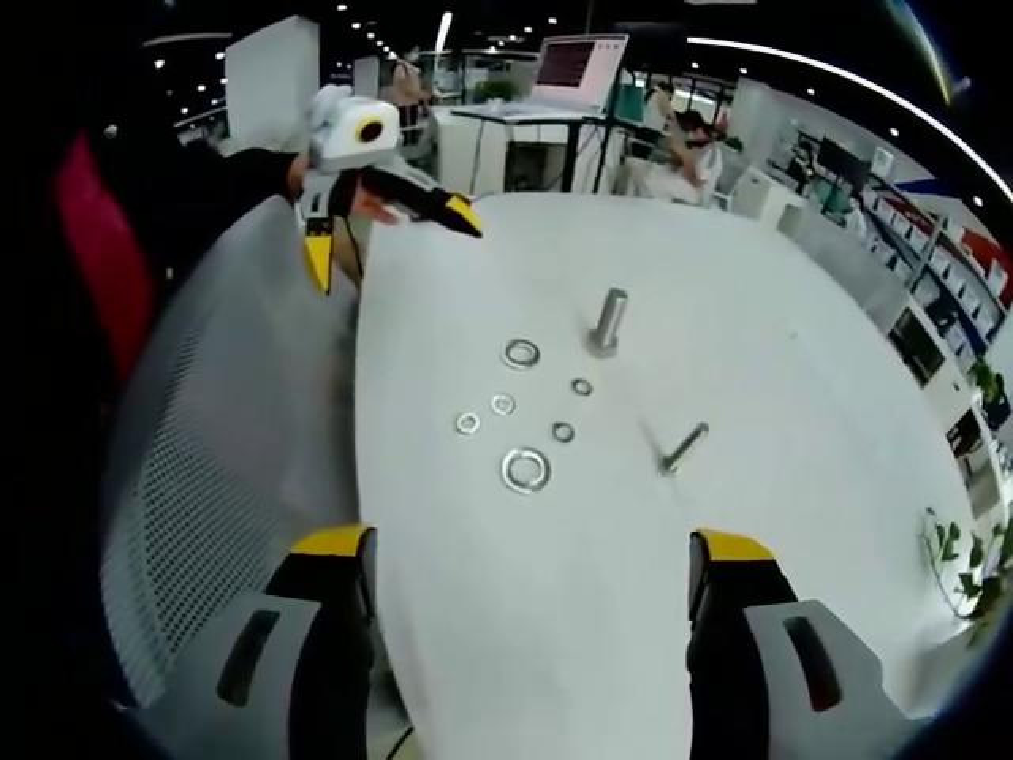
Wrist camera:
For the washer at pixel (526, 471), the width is 3.6 cm.
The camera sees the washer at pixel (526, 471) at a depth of 23.7 cm.
